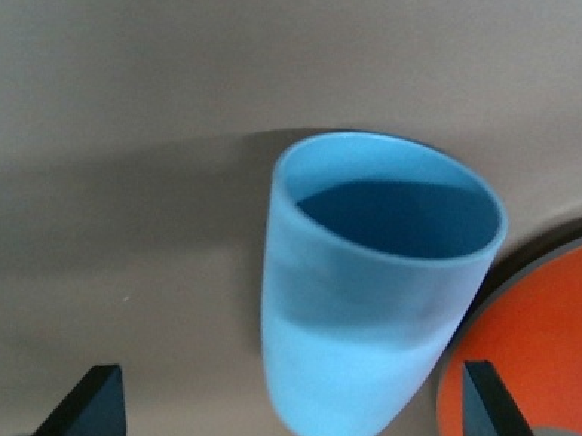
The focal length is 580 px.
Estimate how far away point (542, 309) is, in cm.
21.2
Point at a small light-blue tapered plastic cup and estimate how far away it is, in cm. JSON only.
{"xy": [365, 285], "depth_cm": 16.7}
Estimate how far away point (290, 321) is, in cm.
18.7
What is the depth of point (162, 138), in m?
0.213
